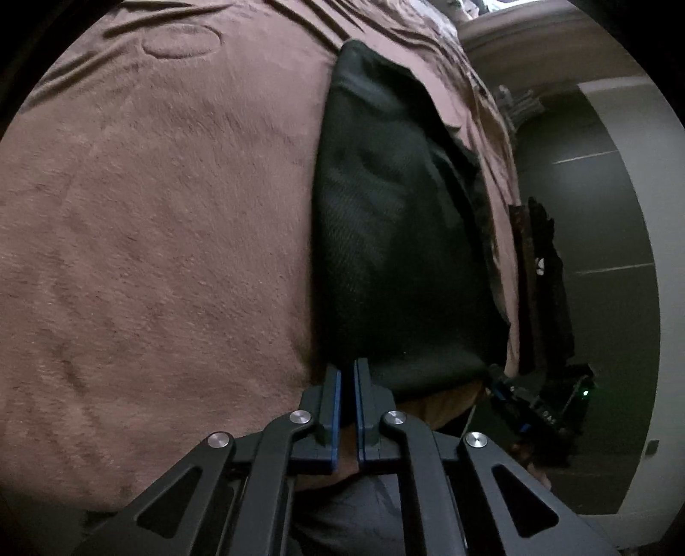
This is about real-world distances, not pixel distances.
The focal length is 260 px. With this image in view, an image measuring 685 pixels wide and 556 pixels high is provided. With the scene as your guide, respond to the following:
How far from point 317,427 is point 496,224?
0.434 m

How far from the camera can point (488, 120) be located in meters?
0.468

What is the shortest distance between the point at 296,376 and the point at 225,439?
61 millimetres

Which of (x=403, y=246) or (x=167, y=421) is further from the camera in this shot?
(x=403, y=246)

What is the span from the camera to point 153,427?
0.071 metres

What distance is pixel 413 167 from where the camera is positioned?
19.5cm

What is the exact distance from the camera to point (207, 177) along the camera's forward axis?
9.9cm

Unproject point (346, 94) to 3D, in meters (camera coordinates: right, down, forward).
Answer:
(0.003, -0.157, 0.162)

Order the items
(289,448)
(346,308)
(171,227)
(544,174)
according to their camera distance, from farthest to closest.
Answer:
(544,174) → (346,308) → (171,227) → (289,448)

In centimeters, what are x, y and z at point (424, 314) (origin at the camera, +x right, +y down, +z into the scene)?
(5.7, 1.3, 17.6)

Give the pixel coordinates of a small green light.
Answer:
(586, 391)

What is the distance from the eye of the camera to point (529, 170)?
117.1 centimetres

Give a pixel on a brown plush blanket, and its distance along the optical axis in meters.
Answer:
(163, 240), 0.084 meters

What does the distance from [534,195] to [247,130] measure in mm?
1667

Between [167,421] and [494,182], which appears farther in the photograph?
[494,182]

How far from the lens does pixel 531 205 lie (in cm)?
41.9

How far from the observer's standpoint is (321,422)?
0.073 m

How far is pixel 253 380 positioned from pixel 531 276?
0.521 m

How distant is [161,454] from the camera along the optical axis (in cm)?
7.0
